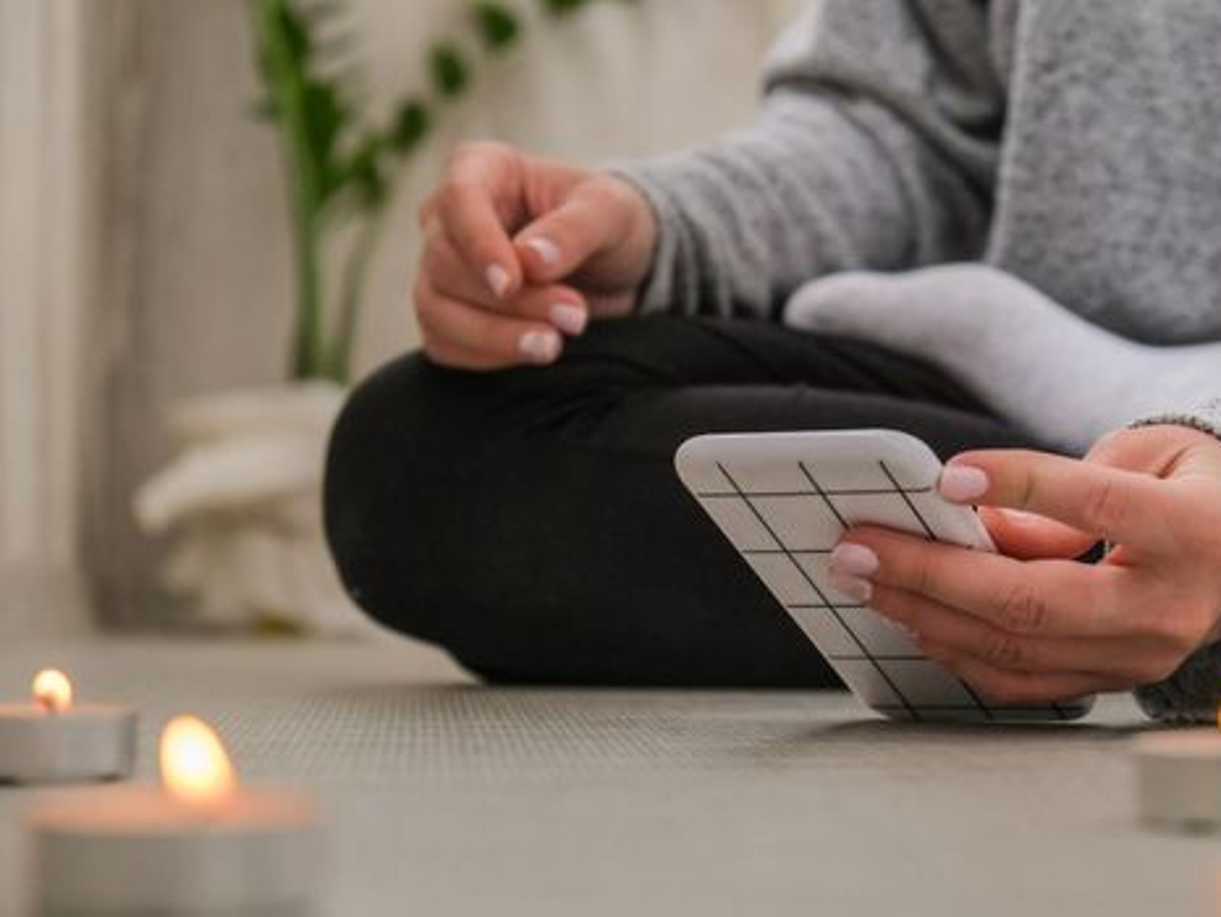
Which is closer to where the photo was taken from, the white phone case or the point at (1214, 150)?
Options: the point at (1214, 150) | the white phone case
the white phone case
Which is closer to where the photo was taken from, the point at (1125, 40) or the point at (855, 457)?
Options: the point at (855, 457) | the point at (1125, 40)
the point at (855, 457)
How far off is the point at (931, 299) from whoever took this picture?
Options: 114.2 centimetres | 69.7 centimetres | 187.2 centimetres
114.2 centimetres
